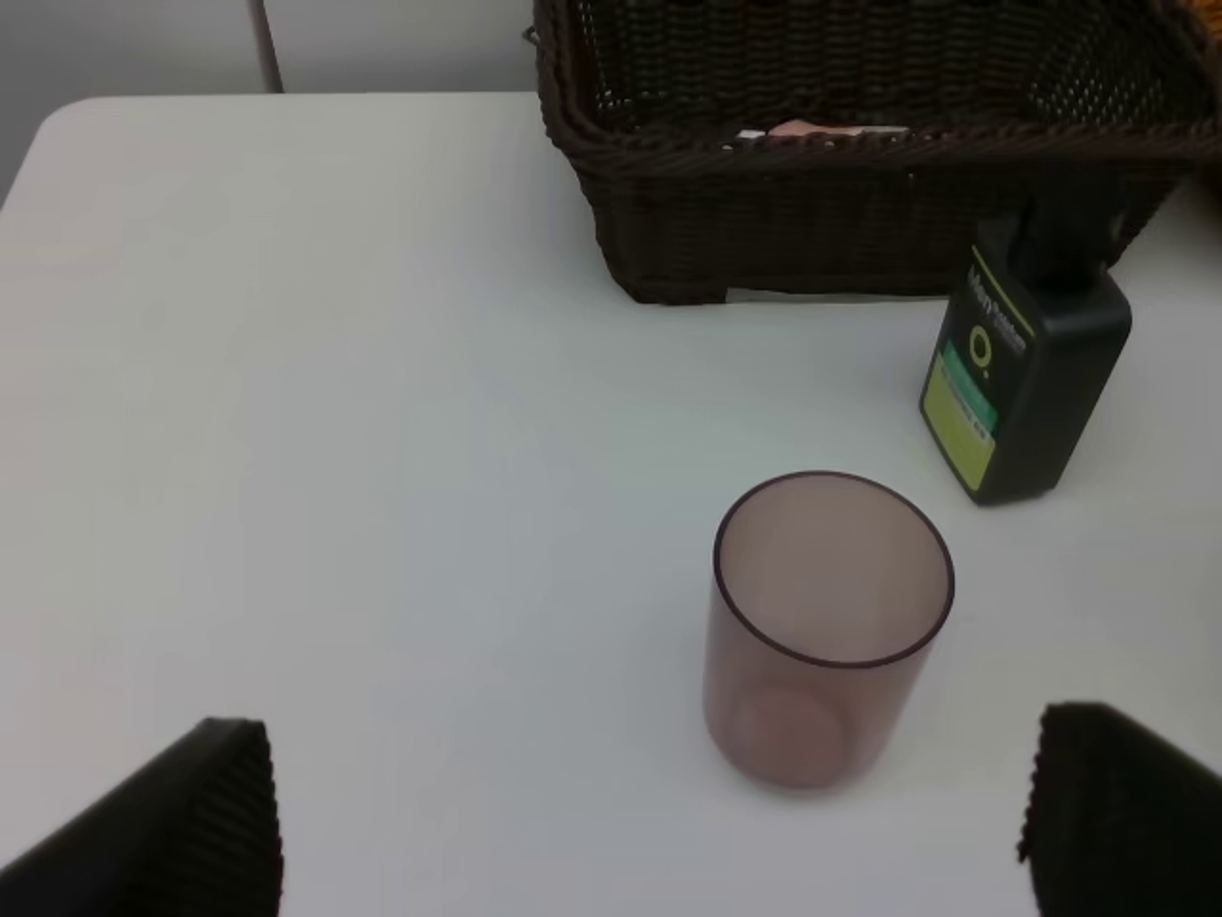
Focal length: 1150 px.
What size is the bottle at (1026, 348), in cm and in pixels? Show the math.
True size ≈ 13.5 cm
Endpoints: (968, 493), (1100, 167)
Size in the image = √((1100 − 968)² + (493 − 167)²) = 352 px
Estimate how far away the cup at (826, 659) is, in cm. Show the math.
True size ≈ 10.0 cm
Endpoints: (817, 787), (841, 475)
Size in the image = √((841 − 817)² + (787 − 475)²) = 313 px
Distance = focal length × true size ÷ size in the image = 1150 × 10.0 ÷ 313 = 36.7 cm
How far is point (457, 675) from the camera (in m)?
0.405
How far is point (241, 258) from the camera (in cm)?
54.9
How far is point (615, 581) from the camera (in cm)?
43.4
